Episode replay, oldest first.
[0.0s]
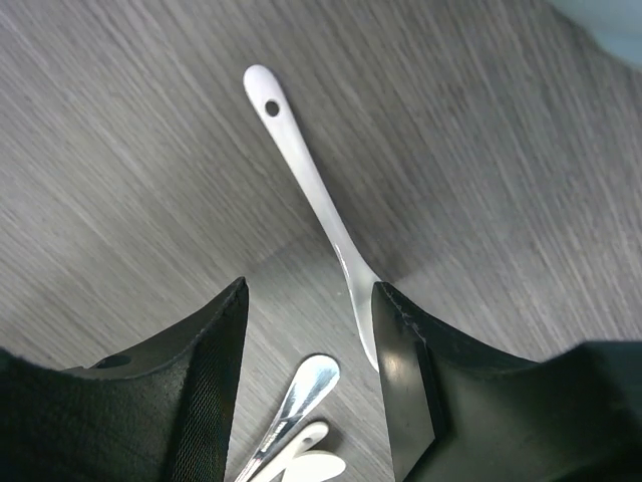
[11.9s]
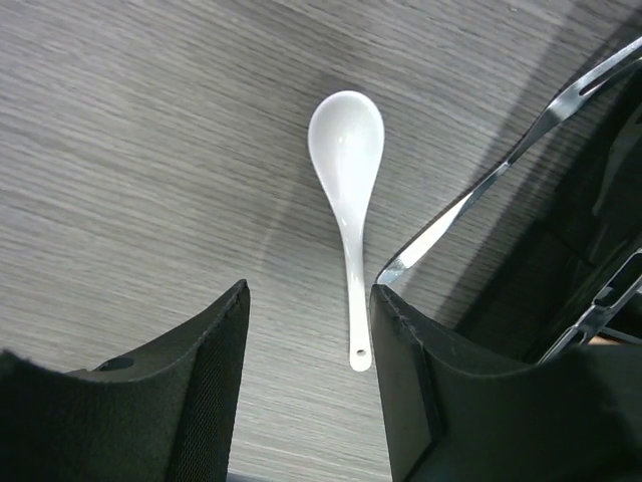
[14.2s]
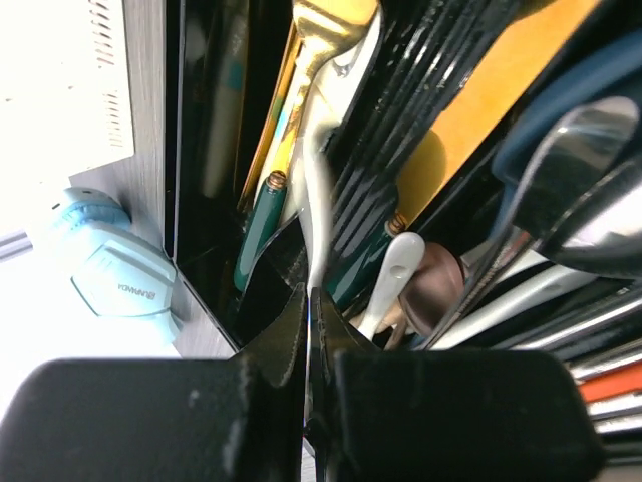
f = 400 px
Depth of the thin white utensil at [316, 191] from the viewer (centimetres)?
15 cm, roughly.
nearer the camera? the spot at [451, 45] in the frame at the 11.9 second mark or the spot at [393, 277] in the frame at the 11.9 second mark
The spot at [451, 45] in the frame at the 11.9 second mark, by the look of it.
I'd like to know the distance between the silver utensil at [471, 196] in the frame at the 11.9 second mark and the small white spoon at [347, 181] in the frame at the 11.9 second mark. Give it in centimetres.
Close to 5 cm.
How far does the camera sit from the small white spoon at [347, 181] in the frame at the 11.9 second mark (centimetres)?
14 cm from the camera.
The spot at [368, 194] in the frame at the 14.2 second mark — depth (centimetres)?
Its depth is about 15 cm.
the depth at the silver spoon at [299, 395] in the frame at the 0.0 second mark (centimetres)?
It's 18 cm away.
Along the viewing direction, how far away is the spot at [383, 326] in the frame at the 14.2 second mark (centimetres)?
Around 15 cm.
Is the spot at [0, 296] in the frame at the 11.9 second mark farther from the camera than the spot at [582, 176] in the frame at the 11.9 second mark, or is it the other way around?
That would be the spot at [0, 296] in the frame at the 11.9 second mark.
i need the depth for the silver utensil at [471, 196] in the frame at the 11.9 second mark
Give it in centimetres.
Approximately 15 cm.
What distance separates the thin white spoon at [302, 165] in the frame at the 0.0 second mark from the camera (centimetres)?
Close to 13 cm.
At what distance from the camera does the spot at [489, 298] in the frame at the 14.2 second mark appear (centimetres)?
12 cm or so.
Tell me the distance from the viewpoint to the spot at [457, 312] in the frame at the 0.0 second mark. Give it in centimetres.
That's 16 cm.
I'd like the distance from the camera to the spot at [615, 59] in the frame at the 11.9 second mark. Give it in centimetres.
13 cm, roughly.
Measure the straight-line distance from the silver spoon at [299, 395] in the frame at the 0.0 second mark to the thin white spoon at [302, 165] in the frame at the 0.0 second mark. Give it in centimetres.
Estimated: 11 cm.
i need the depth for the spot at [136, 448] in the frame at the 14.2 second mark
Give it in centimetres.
Looks like 3 cm.
